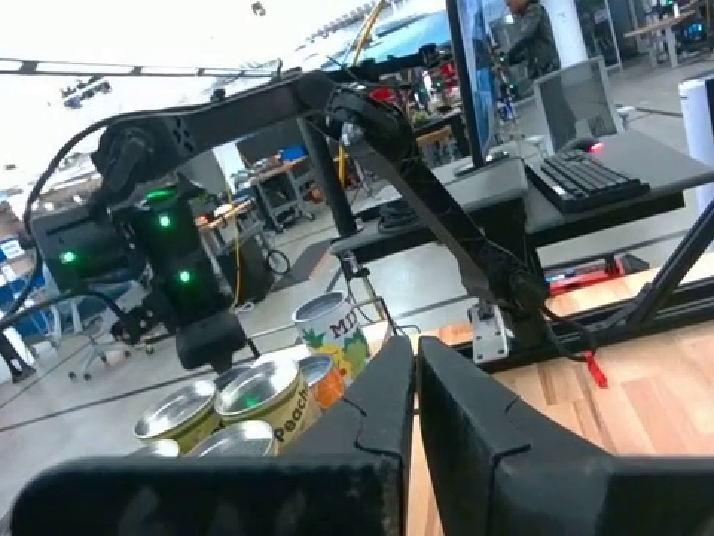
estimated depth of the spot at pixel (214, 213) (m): 4.98
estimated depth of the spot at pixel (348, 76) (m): 1.12
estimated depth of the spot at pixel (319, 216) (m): 6.03
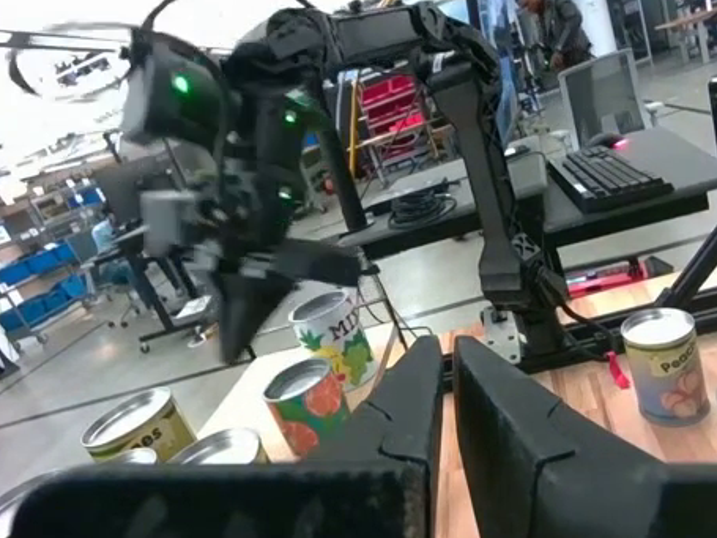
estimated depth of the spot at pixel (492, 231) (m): 0.62
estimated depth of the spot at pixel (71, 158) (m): 5.19
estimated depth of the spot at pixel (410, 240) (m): 1.07
